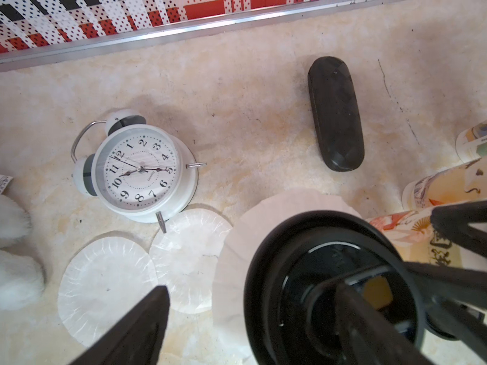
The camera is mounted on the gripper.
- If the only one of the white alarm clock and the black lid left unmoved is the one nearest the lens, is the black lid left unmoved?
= yes
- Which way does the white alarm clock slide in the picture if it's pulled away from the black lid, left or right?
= left
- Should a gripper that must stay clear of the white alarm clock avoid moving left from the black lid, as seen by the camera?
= yes
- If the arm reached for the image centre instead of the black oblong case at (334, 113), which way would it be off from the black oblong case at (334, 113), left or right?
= left
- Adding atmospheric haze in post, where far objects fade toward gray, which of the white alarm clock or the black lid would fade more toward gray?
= the white alarm clock
